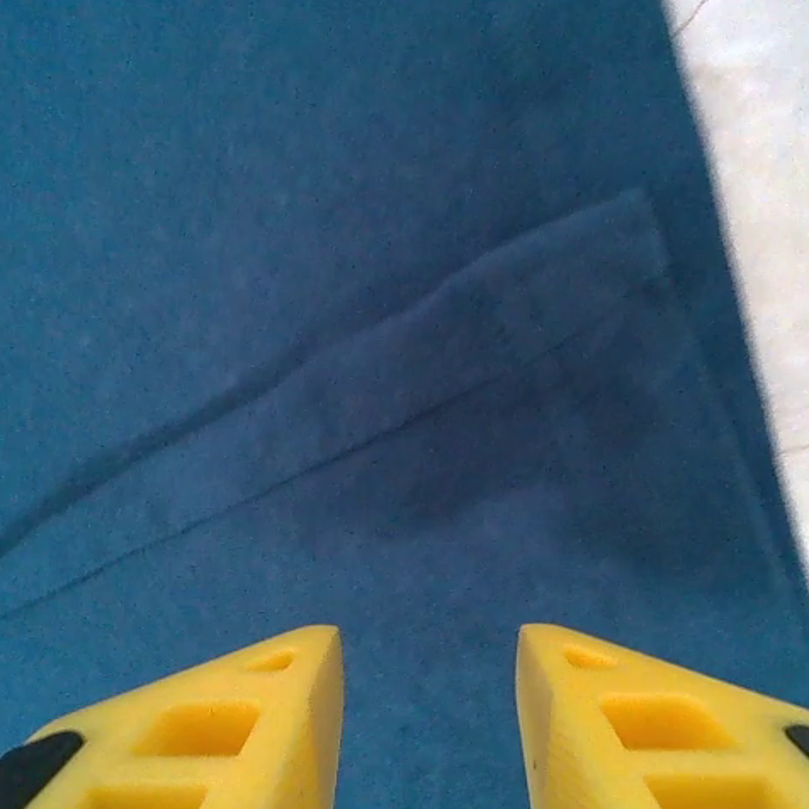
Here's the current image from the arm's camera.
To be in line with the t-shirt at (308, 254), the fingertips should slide 2 cm to the left.
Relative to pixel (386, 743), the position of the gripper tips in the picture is higher.
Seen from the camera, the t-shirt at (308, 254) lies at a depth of 12 cm.
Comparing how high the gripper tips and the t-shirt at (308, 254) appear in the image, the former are lower.
